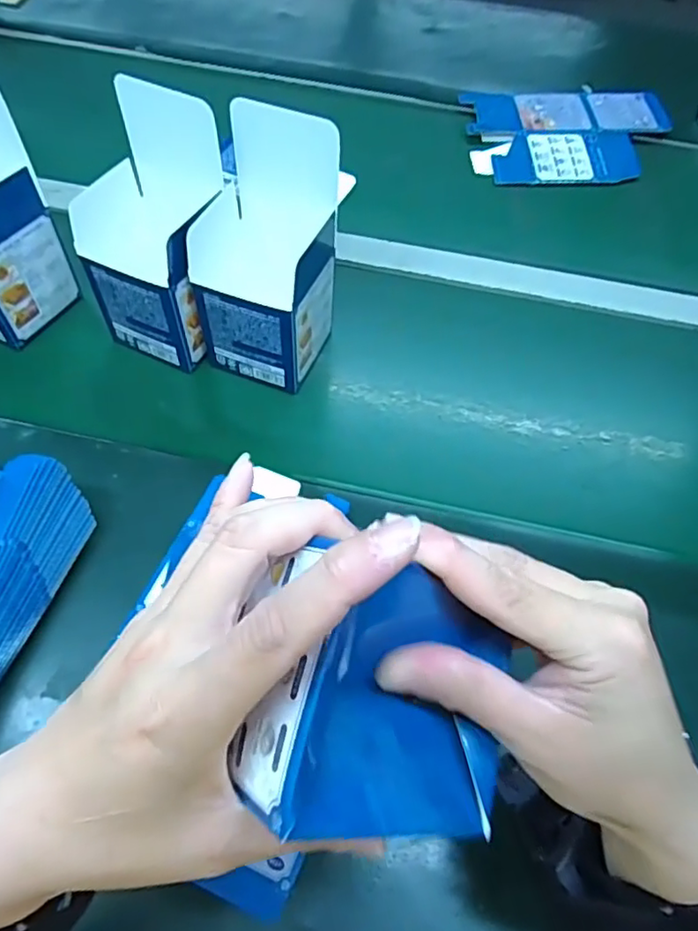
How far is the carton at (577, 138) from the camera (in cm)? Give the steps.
Opposite edges: (467, 134), (670, 131)
Actual span ~ 23.6 cm
Span in pixels = sqrt((670 - 467)**2 + (134 - 131)**2) = 203 px
Focal length ~ 590 px
Depth = focal length * actual span / span in pixels = 590 * 23.6 / 203 = 68.6 cm
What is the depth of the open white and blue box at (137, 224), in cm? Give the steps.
Opposite edges: (160, 85), (133, 349)
Actual span ~ 20.3 cm
Span in pixels = sqrt((160 - 133)**2 + (349 - 85)**2) = 265 px
Depth = focal length * actual span / span in pixels = 590 * 20.3 / 265 = 45.2 cm
